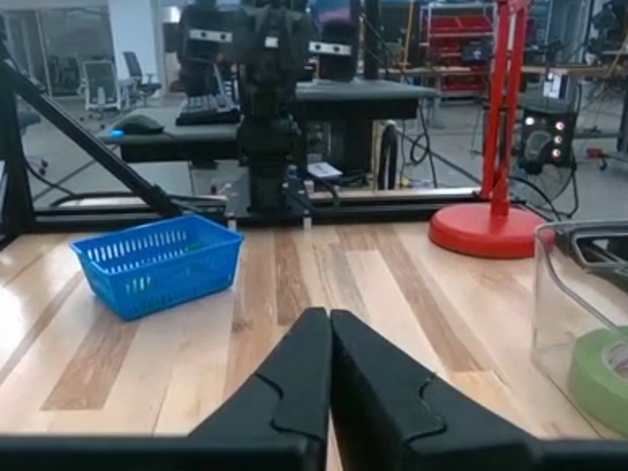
How far off is the spot at pixel 614,136 from whoever took this picture? 430.1 cm
How far away does the spot at pixel 54,16 sit from the point where this was shot? 394.3 cm
Which of these two is further from the camera: the spot at pixel 199,146, the spot at pixel 216,330? The spot at pixel 199,146
Of the spot at pixel 264,337 and the spot at pixel 275,442, which sits deeper in the scene? The spot at pixel 264,337
Say the depth of the spot at pixel 614,104. 462.6 cm
Now find how far the spot at pixel 264,337 is from the spot at pixel 199,146. 74.7 cm
